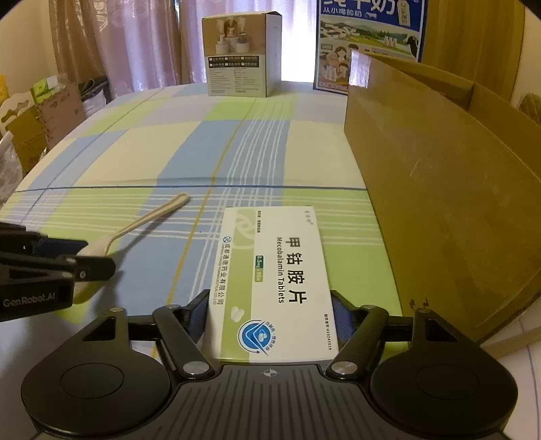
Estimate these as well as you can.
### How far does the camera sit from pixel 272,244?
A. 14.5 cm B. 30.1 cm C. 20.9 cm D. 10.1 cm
A

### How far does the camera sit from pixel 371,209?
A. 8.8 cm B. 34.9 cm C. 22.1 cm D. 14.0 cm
C

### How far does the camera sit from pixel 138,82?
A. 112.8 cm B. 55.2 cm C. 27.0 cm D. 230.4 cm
A

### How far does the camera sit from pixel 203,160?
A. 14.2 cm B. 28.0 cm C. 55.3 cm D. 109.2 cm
B

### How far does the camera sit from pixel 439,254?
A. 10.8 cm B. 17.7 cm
A

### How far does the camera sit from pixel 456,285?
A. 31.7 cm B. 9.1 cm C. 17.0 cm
B

